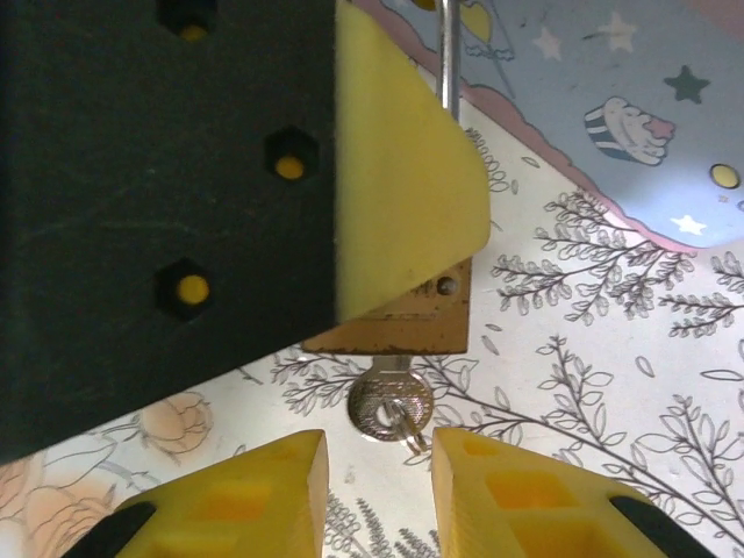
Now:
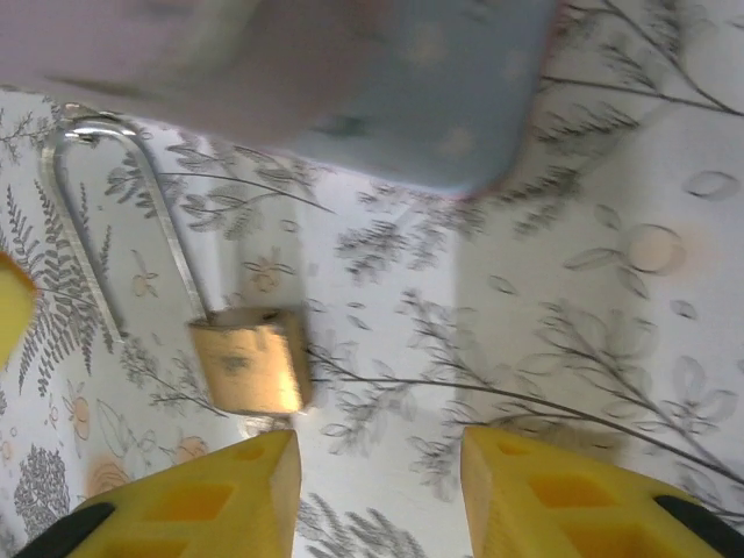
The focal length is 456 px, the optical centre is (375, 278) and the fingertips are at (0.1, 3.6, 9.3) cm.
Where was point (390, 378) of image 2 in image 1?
[505, 408]
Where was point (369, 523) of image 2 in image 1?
[421, 543]
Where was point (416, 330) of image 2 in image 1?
[553, 376]
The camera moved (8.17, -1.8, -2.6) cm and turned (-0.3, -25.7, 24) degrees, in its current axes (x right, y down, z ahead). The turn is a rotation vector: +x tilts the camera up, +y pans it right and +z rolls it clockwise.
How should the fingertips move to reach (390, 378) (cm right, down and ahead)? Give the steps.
In image 1: (505, 408)
Lens distortion: small
Corrected for the turn = (505, 408) rotated by (0.3, 25.7, -24) degrees = (836, 310)
Parallax in x = 836 - 390 = 446 px
Pixels from centre = 836 - 375 = 461 px
Depth = (focal length * move right - pixels from centre * move ahead) / parallax = (456 * 8.17 - 461 * (-2.6)) / 446 = (3725.52 - (-1198.6)) / 446 = 4924.12 / 446 = 11.0 cm
Right of the camera = (x - centre x) * depth / focal length = (390 - 375) * 11.0 / 456 = 0.4 cm
Down from the camera = (y - centre y) * depth / focal length = (378 - 278) * 11.0 / 456 = 2.4 cm
From the fingertips = (right, down, depth) - fingertips = (0.4, 2.4, 11.0) - (0.1, 3.6, 9.3) = (0.3, -1.2, 1.7) cm
Between the fingers? no
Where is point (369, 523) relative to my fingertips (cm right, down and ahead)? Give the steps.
In image 1: (421, 543)
Lens distortion: small
Corrected for the turn = (421, 543) rotated by (0.3, 25.7, -24) degrees = (787, 501)
Parallax in x = 787 - 369 = 418 px
Pixels from centre = 787 - 375 = 412 px
Depth = (focal length * move right - pixels from centre * move ahead) / parallax = (456 * 8.17 - 412 * (-2.6)) / 418 = (3725.52 - (-1071.2)) / 418 = 4796.72 / 418 = 11.5 cm
Right of the camera = (x - centre x) * depth / focal length = (369 - 375) * 11.5 / 456 = -0.2 cm
Down from the camera = (y - centre y) * depth / focal length = (523 - 278) * 11.5 / 456 = 6.2 cm
From the fingertips = (right, down, depth) - fingertips = (-0.2, 6.2, 11.5) - (0.1, 3.6, 9.3) = (-0.3, 2.6, 2.2) cm
Between the fingers? no
